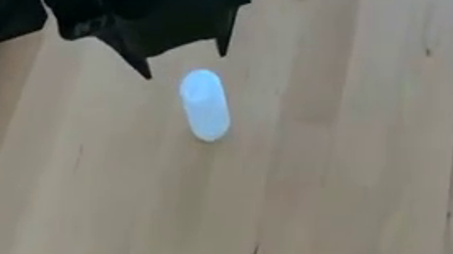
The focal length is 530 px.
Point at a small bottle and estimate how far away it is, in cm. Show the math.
Location: (201, 89)
Endpoints: (185, 111), (224, 99)
Size in the image = sqrt((224 - 185)^2 + (111 - 99)^2) = 41 px
Physical size: about 3.1 cm
Depth = focal length * physical size / size in the image = 530 * 3.1 / 41 = 40.1 cm
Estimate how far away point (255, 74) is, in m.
0.462
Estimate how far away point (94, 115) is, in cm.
46.7
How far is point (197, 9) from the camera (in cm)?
21.3
